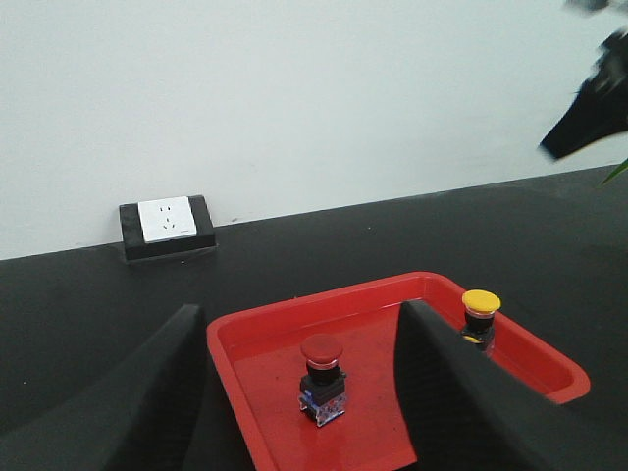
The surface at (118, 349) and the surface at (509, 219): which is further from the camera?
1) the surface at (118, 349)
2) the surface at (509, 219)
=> 2
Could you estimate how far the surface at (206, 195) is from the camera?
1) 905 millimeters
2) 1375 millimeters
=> 1
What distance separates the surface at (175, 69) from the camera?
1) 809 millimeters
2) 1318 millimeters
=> 1
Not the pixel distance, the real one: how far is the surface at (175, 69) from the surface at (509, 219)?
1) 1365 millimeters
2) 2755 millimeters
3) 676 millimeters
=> 3
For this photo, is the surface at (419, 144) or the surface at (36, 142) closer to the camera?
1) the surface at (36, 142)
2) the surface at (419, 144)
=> 1
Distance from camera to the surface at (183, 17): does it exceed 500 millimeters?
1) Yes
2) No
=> 1
